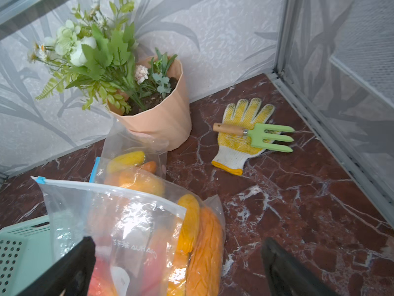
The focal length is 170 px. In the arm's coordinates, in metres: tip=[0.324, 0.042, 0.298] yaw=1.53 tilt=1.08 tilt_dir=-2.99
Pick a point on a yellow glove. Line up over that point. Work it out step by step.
Yellow glove: pixel (239, 143)
Spot straight below the gripper: (227, 260)
Error right in the image ≈ 0.068 m
Error up in the image ≈ 0.242 m
Image right, in the arm's axes = (cos(yaw), sin(yaw)) = (cos(1.53), sin(1.53)) = (0.041, 0.999)
Image up, in the arm's axes = (-sin(yaw), cos(yaw)) = (-0.999, 0.041)
Move = error right × image right + error up × image up = 0.068 × (0.041, 0.999) + 0.242 × (-0.999, 0.041) = (-0.239, 0.078) m
New position = tip + move = (0.324, 0.042) + (-0.239, 0.078) = (0.085, 0.120) m
Length of the move = √((-0.239)² + 0.078²) = 0.251 m
Lined up to begin with (within 0.02 m)? 0.251 ≥ 0.02, so no
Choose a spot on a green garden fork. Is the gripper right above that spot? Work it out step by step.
Green garden fork: pixel (270, 137)
Spot straight below the gripper: (227, 260)
Error right in the image ≈ 0.142 m
Error up in the image ≈ 0.241 m
Image right, in the arm's axes = (cos(yaw), sin(yaw)) = (cos(1.53), sin(1.53)) = (0.041, 0.999)
Image up, in the arm's axes = (-sin(yaw), cos(yaw)) = (-0.999, 0.041)
Move = error right × image right + error up × image up = 0.142 × (0.041, 0.999) + 0.241 × (-0.999, 0.041) = (-0.235, 0.152) m
New position = tip + move = (0.324, 0.042) + (-0.235, 0.152) = (0.089, 0.194) m
Length of the move = √((-0.235)² + 0.152²) = 0.280 m
Lined up (within 0.02 m)? 0.280 ≥ 0.02, so no
